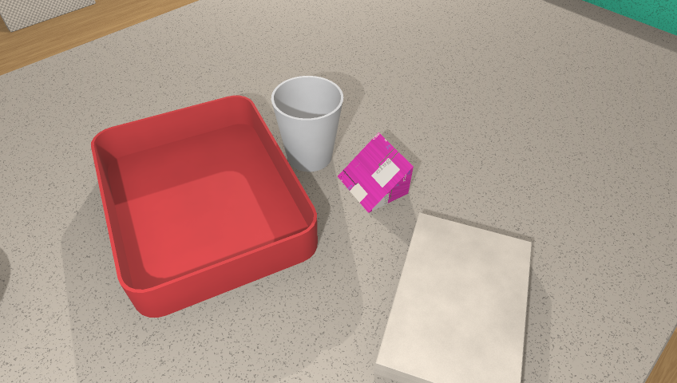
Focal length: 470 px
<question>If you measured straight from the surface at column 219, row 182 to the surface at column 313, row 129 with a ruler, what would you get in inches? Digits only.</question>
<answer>6</answer>
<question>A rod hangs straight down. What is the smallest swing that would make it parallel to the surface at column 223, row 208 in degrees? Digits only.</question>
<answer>90</answer>
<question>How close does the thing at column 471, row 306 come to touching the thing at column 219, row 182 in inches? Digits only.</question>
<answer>4</answer>
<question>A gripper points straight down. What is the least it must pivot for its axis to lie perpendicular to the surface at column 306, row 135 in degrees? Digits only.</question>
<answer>82</answer>
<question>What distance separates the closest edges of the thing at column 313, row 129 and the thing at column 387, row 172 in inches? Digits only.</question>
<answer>1</answer>
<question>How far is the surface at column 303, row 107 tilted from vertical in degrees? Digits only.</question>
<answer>8</answer>
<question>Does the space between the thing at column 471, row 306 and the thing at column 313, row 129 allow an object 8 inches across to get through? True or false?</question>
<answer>False</answer>
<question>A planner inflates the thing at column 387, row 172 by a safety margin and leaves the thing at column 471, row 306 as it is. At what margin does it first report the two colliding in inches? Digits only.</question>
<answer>2</answer>
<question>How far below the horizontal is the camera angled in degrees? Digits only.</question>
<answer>48</answer>
